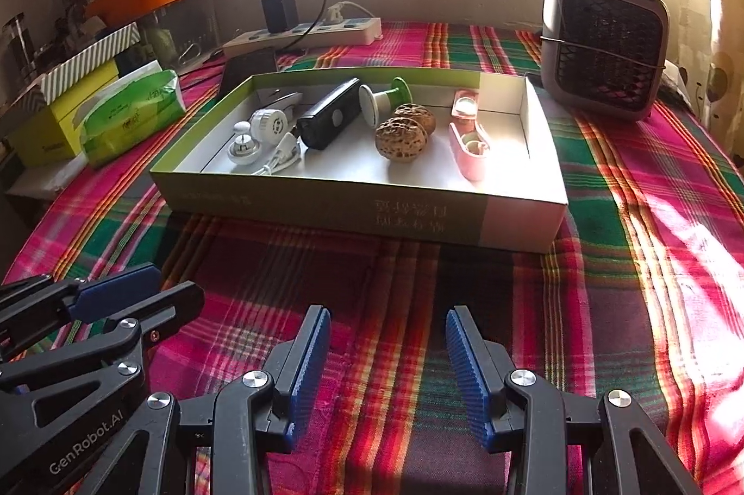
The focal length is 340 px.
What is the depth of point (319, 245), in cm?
17.1
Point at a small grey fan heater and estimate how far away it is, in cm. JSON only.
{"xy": [606, 26], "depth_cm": 19.0}
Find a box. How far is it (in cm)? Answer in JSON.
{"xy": [347, 188], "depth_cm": 15.0}
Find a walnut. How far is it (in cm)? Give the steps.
Pixel: (401, 139)
Endpoints: (375, 139), (427, 139)
Apparent size = 427 - 375 = 52 px
Real size ≈ 3.1 cm
Distance from the camera = focal length * real size / apparent size = 340 * 3.1 / 52 = 20.3 cm
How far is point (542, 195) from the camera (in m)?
0.166
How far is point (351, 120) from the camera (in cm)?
24.8
